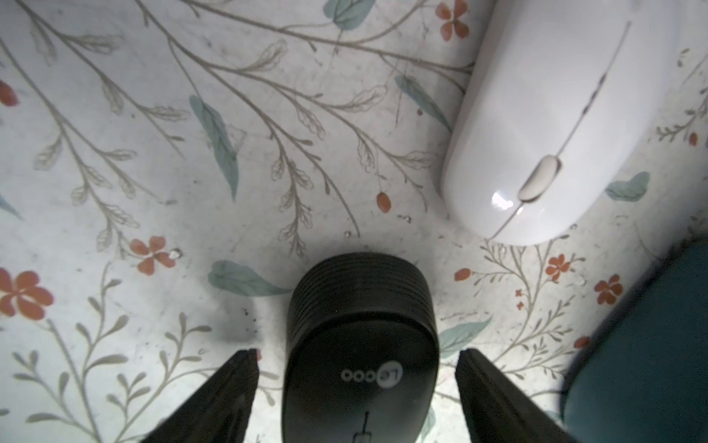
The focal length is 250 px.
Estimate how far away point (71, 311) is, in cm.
9.2
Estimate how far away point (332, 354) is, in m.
0.08
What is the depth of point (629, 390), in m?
0.11
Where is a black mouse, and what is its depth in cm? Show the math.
Location: (360, 368)
Endpoints: (286, 346), (439, 350)
Size in pixels = √((439 − 286)² + (350 − 346)²) = 153 px
Actual size ≈ 5.3 cm
Distance from the camera = focal length × actual size ÷ size in pixels = 250 × 5.3 ÷ 153 = 8.7 cm
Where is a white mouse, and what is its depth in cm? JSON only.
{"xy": [552, 126], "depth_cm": 7.8}
